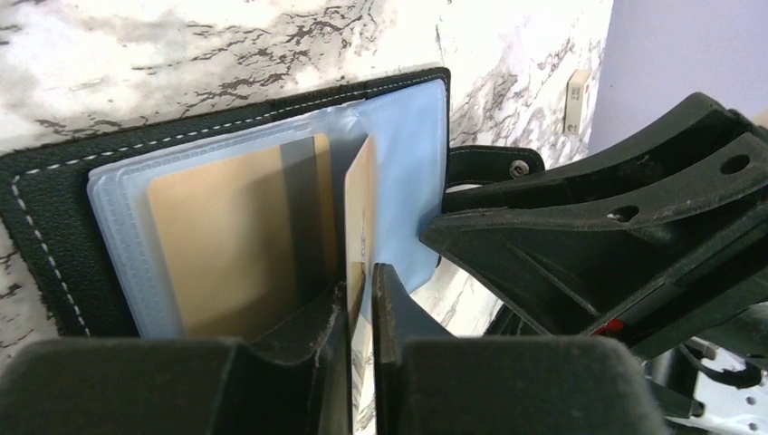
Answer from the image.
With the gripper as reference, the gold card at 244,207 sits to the left.
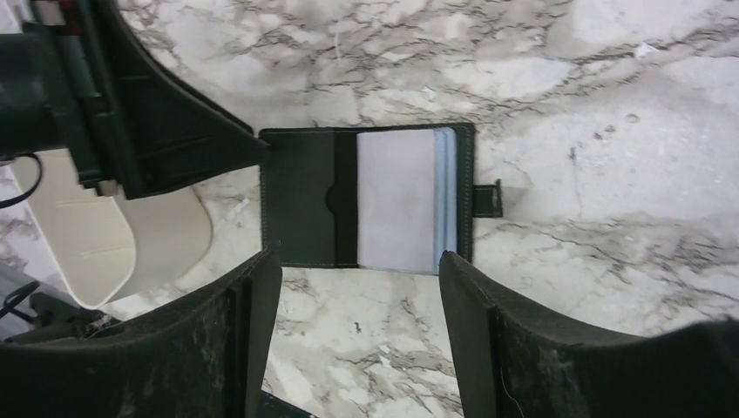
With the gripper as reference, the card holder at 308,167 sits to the left.
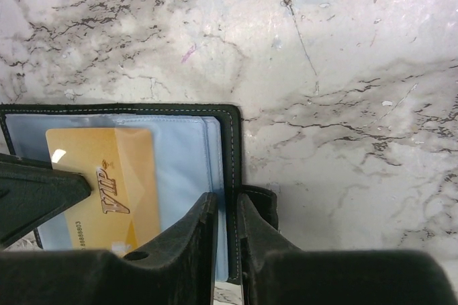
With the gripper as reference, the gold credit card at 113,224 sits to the left.
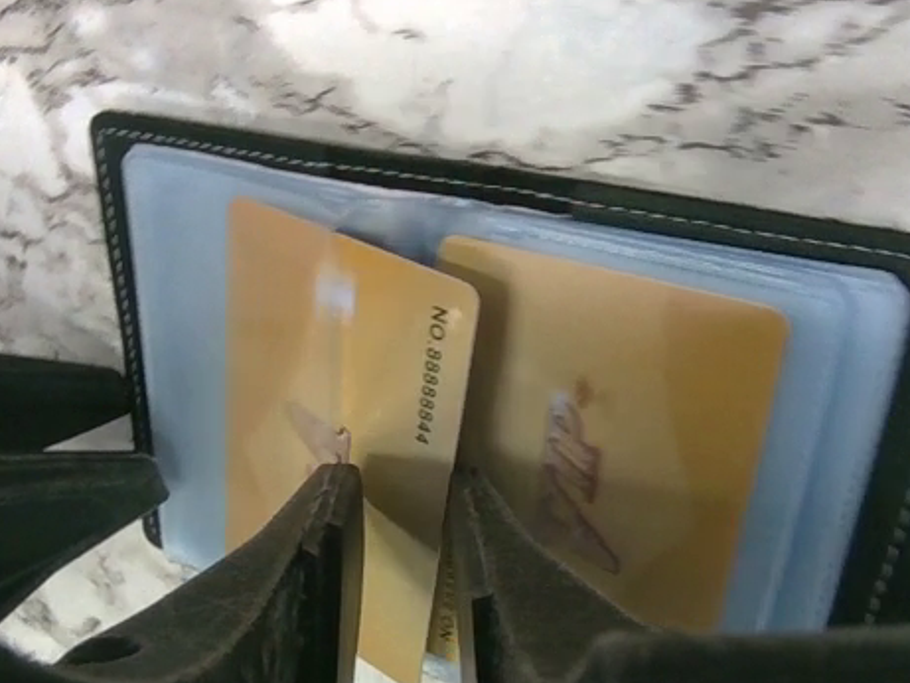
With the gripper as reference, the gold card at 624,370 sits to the right.
